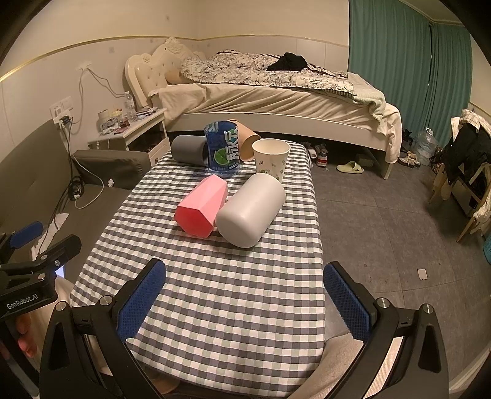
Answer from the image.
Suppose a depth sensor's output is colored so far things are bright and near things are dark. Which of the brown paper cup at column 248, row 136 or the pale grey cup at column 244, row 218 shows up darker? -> The pale grey cup
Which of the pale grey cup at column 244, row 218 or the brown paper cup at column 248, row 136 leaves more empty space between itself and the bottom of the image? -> The brown paper cup
